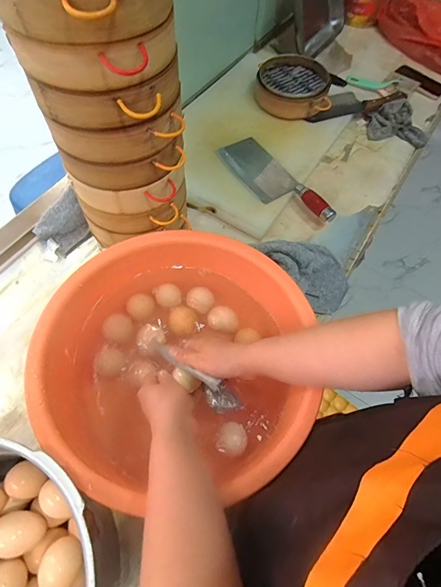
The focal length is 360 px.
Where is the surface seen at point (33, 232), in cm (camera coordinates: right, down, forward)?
(-34.4, -11.3, 65.9)

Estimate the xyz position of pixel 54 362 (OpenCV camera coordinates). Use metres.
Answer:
(-0.206, 0.086, 0.444)

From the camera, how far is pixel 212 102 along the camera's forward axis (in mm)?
864

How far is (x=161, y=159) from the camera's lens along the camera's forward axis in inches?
19.07

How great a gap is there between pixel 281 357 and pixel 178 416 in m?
0.13

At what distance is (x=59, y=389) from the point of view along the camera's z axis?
0.44 meters

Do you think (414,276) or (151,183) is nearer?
(151,183)

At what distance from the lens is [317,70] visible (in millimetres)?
868

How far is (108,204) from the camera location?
525mm

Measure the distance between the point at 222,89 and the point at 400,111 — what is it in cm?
43.5

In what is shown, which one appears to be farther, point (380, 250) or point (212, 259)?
point (380, 250)

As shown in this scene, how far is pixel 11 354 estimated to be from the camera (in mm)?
576

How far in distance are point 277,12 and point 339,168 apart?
19.18 inches

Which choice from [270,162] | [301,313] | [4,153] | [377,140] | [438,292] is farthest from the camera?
[4,153]

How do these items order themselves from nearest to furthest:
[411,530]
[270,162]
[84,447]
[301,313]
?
[411,530]
[84,447]
[301,313]
[270,162]

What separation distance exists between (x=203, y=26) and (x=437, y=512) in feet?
4.10

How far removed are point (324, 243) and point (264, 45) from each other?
668 millimetres

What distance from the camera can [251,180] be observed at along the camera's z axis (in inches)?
29.48

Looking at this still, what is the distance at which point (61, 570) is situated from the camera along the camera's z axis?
0.39 m

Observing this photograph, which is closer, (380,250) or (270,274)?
(270,274)

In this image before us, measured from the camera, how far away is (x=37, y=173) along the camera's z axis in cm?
98.0

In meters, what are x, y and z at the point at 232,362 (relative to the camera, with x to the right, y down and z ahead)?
(0.016, 0.087, 0.450)

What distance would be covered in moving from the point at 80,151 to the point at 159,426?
1.146 ft
